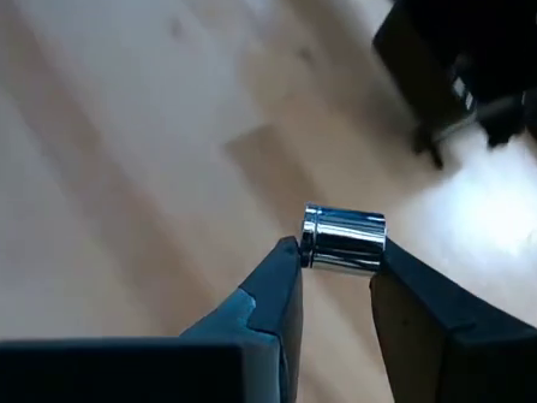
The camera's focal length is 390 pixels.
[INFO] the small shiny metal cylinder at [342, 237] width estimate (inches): 0.8
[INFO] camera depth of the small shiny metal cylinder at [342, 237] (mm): 93
